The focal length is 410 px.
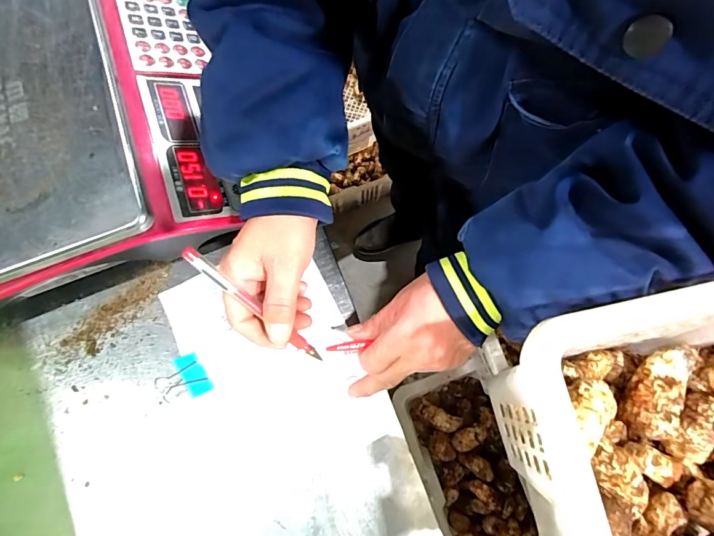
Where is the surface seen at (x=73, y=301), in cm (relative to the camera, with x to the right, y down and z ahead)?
(-27.7, 3.3, 39.8)

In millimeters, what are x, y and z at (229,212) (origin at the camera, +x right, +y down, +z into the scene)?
(-114, -50, 364)

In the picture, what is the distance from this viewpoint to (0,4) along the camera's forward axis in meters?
0.366

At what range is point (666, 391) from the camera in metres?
0.255

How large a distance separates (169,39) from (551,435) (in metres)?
0.474

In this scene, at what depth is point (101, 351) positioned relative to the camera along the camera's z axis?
38.5cm

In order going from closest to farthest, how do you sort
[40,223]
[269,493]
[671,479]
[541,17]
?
[541,17] < [671,479] < [40,223] < [269,493]

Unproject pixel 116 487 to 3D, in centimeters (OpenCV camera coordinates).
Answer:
(-20.6, 18.7, 34.9)

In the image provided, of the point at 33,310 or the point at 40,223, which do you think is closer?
the point at 40,223

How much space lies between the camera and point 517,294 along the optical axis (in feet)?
0.842

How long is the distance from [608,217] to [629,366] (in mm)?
109

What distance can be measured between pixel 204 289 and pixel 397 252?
0.834 meters

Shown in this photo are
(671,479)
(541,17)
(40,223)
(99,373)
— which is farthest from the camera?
(99,373)

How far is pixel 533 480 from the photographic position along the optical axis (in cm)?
25.9

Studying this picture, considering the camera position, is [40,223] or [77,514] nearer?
[40,223]

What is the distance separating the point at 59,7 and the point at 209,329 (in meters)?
0.316

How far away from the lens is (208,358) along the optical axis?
0.376 meters

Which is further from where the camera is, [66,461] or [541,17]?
[66,461]

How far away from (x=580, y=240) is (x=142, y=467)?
0.387 meters

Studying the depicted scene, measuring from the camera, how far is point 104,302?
1.313ft

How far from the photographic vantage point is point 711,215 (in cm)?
21.8

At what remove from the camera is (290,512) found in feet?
1.112

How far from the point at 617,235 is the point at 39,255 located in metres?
0.397
